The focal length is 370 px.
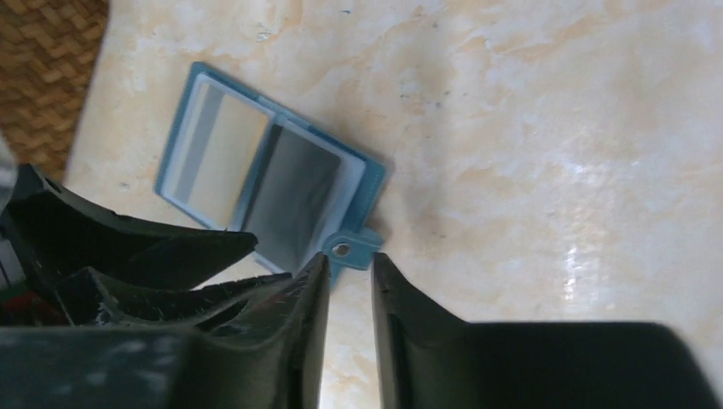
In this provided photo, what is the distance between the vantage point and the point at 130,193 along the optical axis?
0.294 metres

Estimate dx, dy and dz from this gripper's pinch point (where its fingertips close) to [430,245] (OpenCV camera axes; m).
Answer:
(0.046, 0.003, 0.073)

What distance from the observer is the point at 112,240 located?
0.157 meters

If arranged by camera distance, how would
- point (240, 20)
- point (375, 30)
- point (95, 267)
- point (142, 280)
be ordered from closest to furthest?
point (95, 267), point (142, 280), point (375, 30), point (240, 20)

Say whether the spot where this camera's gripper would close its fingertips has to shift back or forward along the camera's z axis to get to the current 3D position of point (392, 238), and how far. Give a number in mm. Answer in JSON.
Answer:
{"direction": "forward", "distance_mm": 80}

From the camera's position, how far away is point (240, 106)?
0.247 meters

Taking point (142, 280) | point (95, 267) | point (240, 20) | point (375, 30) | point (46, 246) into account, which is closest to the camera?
point (46, 246)

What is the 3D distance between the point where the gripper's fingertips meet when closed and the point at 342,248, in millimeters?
59

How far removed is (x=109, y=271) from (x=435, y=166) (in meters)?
0.171

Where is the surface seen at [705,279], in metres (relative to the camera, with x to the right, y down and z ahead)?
(0.170, 0.036, 0.180)

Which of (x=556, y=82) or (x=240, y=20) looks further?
(x=240, y=20)

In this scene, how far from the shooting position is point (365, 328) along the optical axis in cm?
24.7

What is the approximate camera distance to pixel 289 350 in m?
0.069

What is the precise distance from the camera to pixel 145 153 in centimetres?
28.2

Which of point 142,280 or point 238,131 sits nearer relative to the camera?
point 142,280

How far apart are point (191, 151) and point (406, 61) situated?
0.542 ft

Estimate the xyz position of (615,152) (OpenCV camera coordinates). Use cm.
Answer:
(12.8, -2.7, 18.3)

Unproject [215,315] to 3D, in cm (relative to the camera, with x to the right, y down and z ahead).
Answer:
(-6.0, 4.4, 14.9)

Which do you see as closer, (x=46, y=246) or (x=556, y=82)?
(x=46, y=246)

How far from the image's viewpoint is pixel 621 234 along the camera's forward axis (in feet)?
0.618

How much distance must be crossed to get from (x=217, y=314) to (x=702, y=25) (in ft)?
0.811

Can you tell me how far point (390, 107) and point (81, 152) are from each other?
0.267 metres

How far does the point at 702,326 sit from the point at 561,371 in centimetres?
22.2

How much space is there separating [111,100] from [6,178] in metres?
0.184

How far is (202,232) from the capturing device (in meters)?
0.196

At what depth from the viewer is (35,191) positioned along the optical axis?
129mm

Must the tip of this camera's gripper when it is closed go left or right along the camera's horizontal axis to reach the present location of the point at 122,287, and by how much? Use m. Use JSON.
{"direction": "left", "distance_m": 0.075}
